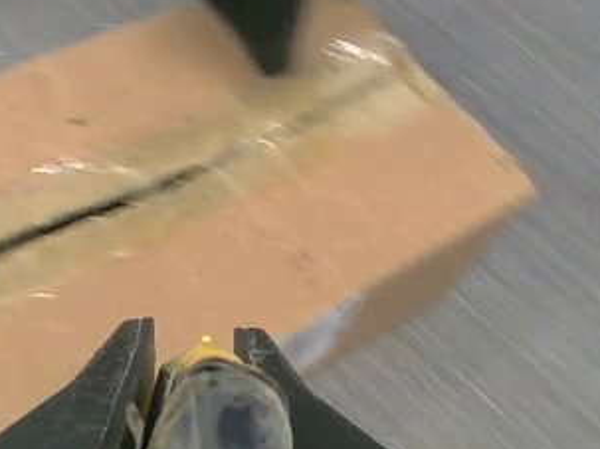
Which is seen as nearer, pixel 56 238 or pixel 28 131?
pixel 56 238

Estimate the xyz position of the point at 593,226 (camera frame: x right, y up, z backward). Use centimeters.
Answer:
(16.8, -0.2, -47.1)

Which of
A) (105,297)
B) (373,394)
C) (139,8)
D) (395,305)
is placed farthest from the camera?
(139,8)

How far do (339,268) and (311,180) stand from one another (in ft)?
0.134

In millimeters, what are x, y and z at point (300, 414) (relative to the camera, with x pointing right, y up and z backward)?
(0, -24, -98)

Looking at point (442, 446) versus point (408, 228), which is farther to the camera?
point (442, 446)

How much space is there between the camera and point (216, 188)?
1.024ft

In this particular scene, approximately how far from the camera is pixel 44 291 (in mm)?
274

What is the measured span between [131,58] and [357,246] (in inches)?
5.09

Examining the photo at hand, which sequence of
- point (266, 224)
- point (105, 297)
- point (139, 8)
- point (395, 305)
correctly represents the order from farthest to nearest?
point (139, 8)
point (395, 305)
point (266, 224)
point (105, 297)

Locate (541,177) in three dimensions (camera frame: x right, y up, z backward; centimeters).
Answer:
(14.2, 2.8, -48.3)

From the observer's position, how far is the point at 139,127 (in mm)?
321

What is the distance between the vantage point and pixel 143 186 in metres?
0.307

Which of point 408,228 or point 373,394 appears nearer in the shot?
point 408,228

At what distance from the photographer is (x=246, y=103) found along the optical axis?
1.104 feet

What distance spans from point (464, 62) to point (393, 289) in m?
0.242

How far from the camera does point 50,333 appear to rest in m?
0.266

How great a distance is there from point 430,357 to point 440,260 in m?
0.090

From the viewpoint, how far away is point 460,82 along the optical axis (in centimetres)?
51.0

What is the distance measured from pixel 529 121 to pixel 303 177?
0.765 ft

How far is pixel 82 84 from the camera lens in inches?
12.83

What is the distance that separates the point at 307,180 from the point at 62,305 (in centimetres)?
11.2

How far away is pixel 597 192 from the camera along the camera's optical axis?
1.589 ft
